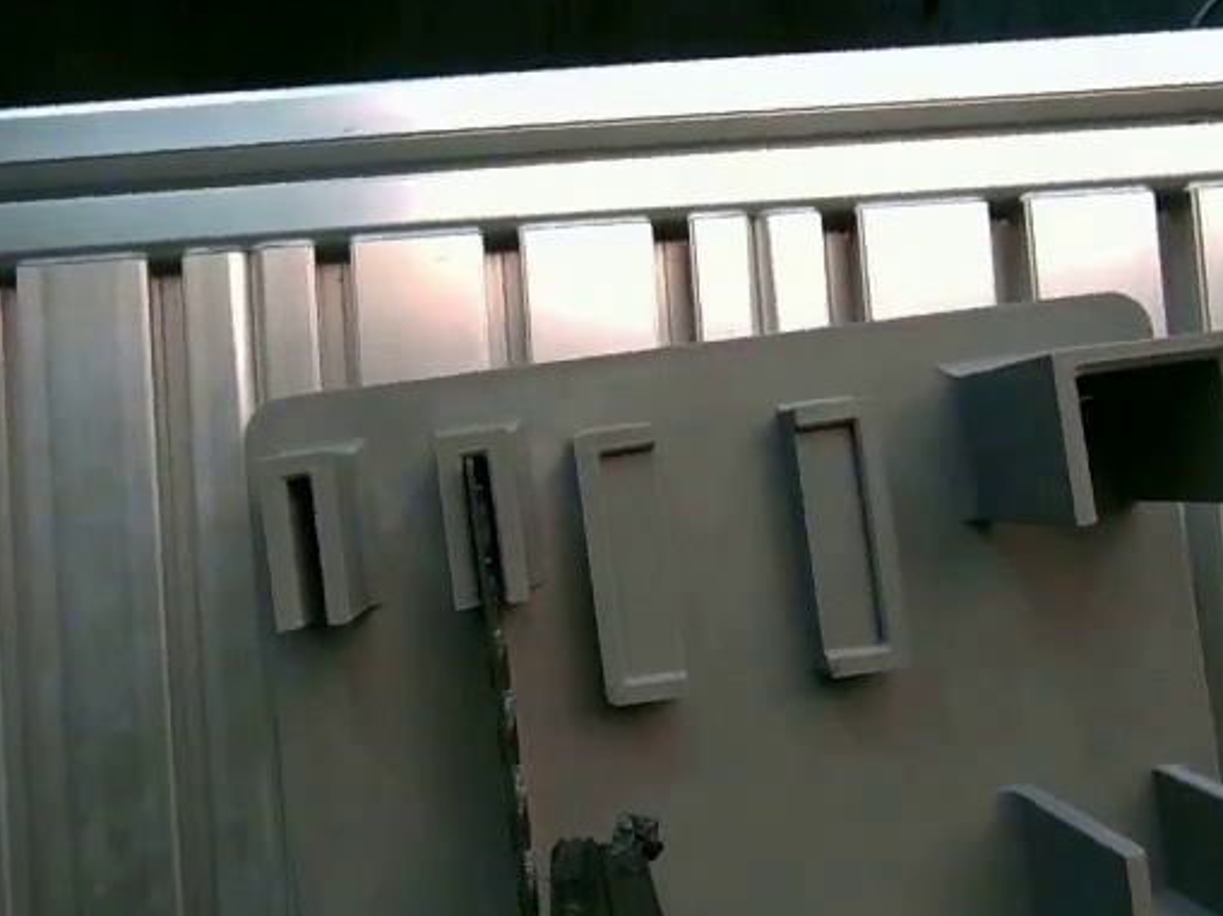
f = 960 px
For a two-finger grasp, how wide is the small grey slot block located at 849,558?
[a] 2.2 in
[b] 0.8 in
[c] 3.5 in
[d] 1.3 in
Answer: b
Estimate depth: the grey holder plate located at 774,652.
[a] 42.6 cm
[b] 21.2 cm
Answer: b
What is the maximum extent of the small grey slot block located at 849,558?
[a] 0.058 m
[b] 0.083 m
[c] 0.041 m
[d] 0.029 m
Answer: a
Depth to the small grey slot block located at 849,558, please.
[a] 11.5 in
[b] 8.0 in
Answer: b
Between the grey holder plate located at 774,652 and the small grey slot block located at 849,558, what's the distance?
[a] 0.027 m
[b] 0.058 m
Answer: a
